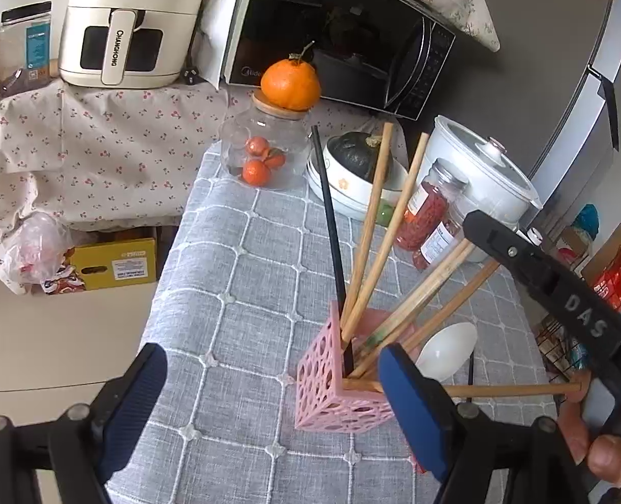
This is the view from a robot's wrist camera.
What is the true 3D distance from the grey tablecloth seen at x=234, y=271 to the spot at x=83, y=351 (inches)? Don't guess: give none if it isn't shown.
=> 16.1
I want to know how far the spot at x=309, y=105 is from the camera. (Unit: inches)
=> 15.2
